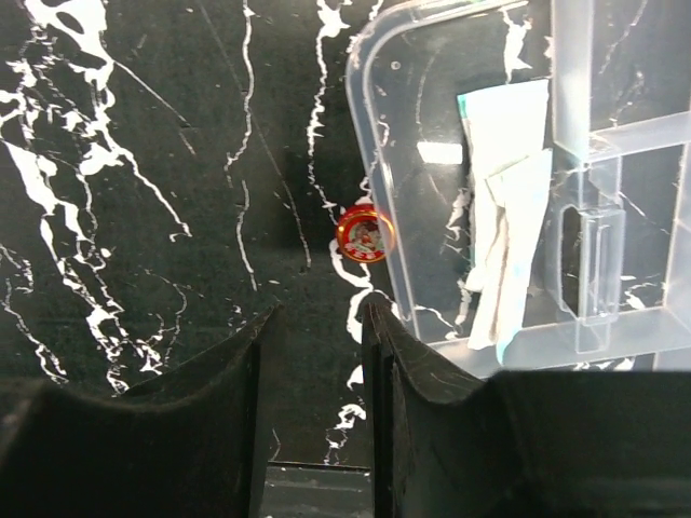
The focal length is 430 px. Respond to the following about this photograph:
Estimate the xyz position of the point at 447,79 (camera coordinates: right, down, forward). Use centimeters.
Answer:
(3.7, -6.7, 15.5)

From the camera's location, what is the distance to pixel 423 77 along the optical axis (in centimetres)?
15.5

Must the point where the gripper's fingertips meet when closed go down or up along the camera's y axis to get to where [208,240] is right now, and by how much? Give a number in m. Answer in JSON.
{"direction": "up", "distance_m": 0.027}

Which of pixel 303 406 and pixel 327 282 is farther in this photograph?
pixel 303 406

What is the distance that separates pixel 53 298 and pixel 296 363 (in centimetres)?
12.6

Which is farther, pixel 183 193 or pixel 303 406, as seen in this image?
pixel 303 406

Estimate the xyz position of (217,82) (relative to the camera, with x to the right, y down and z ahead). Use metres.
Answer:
(-0.048, -0.068, 0.158)

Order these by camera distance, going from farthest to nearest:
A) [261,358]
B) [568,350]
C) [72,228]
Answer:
[568,350]
[72,228]
[261,358]

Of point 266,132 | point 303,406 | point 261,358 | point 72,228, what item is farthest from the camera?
point 303,406

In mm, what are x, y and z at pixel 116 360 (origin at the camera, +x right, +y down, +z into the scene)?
(-126, 54, 230)

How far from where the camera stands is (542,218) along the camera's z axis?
6.76 inches

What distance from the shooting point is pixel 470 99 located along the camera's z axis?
0.16 m

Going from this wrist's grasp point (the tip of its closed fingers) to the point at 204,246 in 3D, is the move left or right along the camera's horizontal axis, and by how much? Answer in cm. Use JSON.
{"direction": "left", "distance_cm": 5.6}

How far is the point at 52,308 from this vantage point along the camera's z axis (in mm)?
214

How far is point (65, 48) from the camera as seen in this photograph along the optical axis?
0.15m

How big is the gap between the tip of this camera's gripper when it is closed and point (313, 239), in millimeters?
48

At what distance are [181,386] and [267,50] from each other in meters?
0.13

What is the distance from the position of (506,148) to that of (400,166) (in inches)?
1.65

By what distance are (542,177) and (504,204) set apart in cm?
1.7

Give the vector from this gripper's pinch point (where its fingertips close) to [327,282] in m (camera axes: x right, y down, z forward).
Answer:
(-0.001, -0.008, 0.050)

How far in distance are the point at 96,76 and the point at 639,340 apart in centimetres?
26.8

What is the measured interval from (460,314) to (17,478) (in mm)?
192

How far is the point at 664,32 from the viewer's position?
0.14 metres

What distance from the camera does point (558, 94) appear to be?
0.510ft

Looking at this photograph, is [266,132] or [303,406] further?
[303,406]

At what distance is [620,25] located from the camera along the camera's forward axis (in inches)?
5.67

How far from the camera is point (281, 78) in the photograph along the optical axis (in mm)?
157
